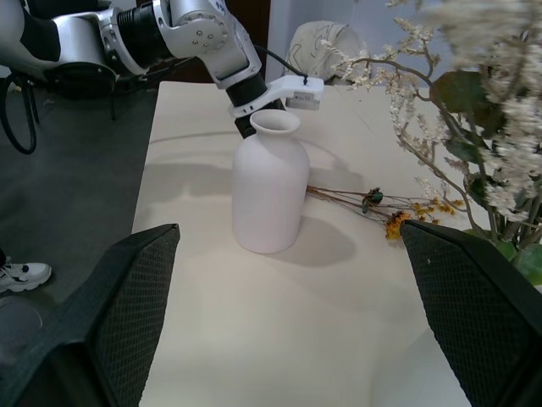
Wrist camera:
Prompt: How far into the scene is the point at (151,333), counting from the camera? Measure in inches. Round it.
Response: roughly 3 inches

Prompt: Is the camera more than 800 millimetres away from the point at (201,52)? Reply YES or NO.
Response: NO

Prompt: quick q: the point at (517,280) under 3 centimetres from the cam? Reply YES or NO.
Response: NO

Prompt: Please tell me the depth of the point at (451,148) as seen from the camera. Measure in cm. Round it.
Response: roughly 16 centimetres

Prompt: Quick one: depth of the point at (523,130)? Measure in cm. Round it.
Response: roughly 12 centimetres

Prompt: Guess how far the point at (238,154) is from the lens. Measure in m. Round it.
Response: roughly 0.31 metres

